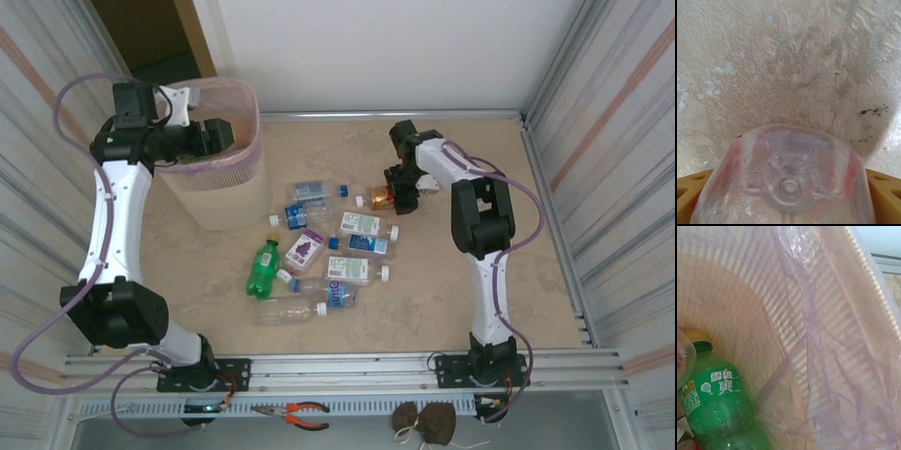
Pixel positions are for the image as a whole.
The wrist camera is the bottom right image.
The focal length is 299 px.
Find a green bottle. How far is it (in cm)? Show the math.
Location: (720, 415)
Edge pixels: (687, 419), (747, 393)
Span in pixels = sqrt((747 - 687)^2 + (419 - 393)^2) = 65 px
Real span: about 5.8 cm
Distance = focal length * real span / span in pixels = 299 * 5.8 / 65 = 26.7 cm
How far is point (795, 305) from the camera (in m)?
0.205
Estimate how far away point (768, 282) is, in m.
0.222
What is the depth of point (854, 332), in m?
0.166
